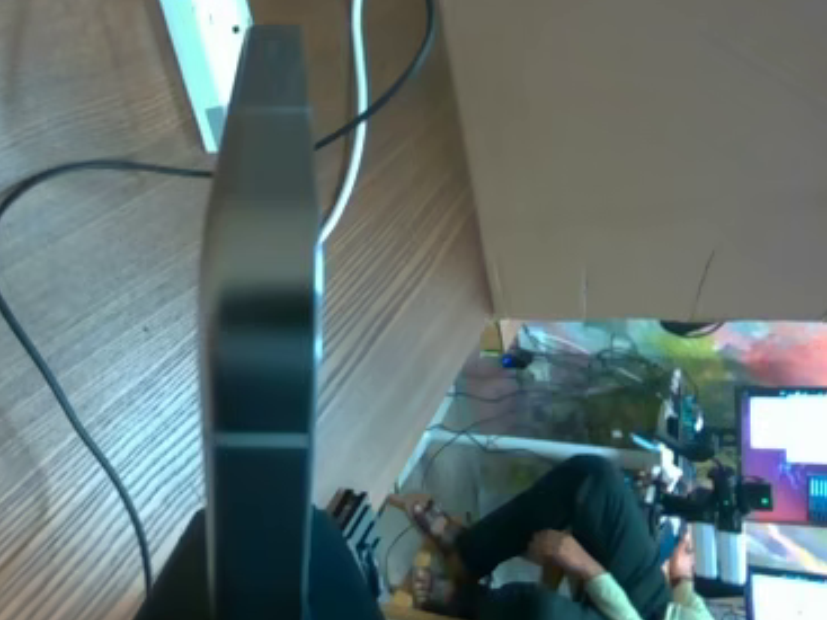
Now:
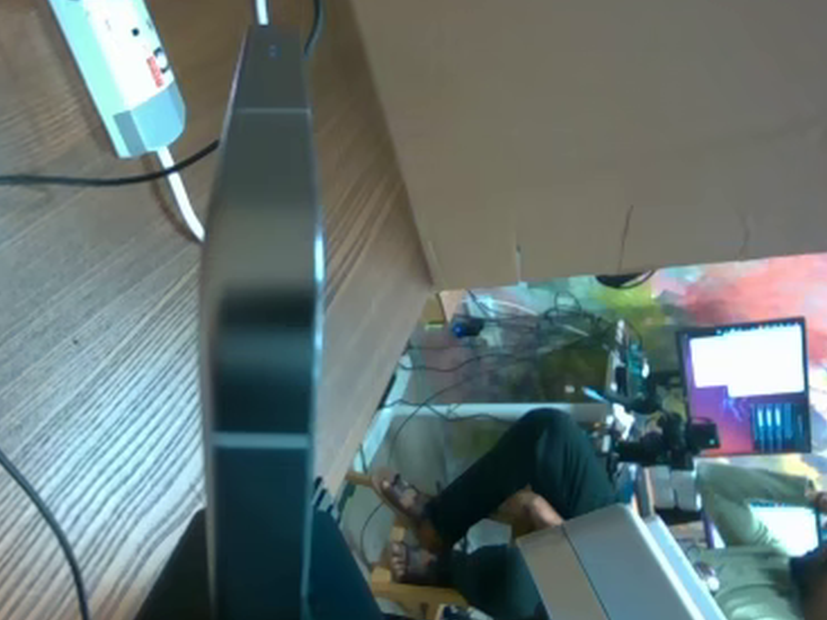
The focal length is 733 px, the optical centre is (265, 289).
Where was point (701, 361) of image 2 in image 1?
[760, 422]
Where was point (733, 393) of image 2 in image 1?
[791, 458]
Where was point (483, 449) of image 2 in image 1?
[521, 485]
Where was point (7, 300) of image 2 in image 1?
[87, 281]
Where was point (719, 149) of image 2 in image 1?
[815, 204]
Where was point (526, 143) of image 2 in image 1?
[608, 177]
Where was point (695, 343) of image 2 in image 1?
[755, 402]
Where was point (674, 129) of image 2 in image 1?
[768, 178]
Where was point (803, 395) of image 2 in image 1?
out of view
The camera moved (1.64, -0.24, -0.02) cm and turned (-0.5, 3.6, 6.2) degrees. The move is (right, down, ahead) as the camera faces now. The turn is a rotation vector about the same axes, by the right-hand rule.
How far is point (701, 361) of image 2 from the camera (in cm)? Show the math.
Same point in image 1: (760, 422)
Lens distortion: small
With the camera's turn undone = (760, 422) rotated by (0.5, -3.6, -6.2) degrees = (706, 361)
Shift in x = 706 − 701 = 5 px, too small to triangulate
Depth ≈ 226.5 cm
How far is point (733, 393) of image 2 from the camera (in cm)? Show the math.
Same point in image 1: (791, 458)
Lens distortion: small
With the camera's turn undone = (791, 458) rotated by (0.5, -3.6, -6.2) degrees = (737, 392)
Shift in x = 737 − 733 = 4 px, too small to triangulate
Depth ≈ 226.5 cm
